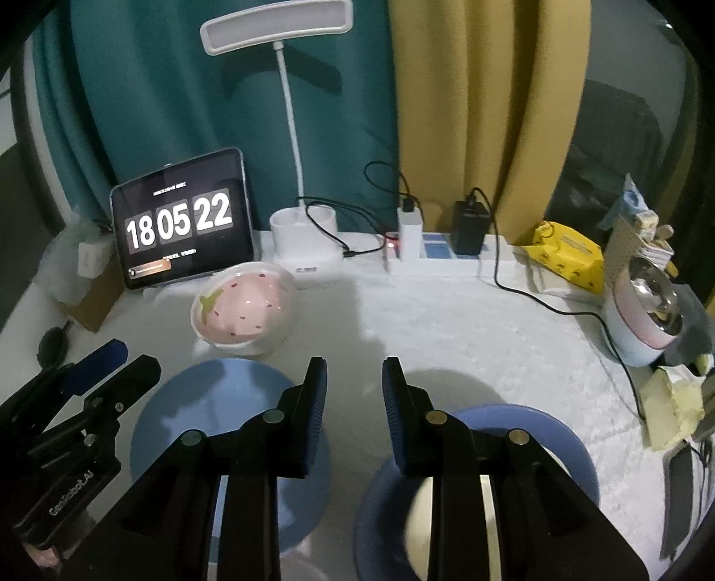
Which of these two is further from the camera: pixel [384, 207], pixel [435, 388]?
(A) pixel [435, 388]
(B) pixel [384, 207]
B
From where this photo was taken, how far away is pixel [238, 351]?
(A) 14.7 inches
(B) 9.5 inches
B
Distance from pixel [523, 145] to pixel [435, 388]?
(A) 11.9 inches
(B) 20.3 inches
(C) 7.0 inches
A
